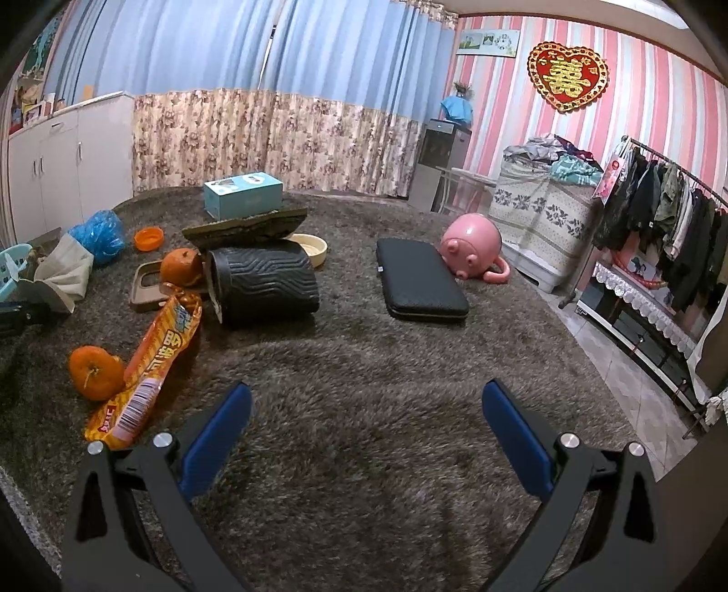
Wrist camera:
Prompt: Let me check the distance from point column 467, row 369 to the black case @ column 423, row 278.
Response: Roughly 11.5 cm.

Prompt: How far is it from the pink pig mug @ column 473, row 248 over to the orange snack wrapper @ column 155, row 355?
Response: Best guess: 34.5 cm.

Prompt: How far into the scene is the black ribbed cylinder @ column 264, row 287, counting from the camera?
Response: Somewhere near 18.3 cm.

